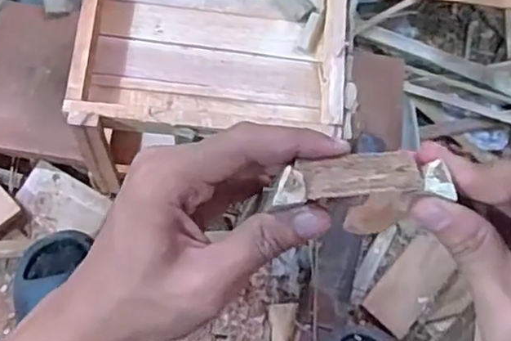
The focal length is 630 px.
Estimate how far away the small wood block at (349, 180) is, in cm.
25.5
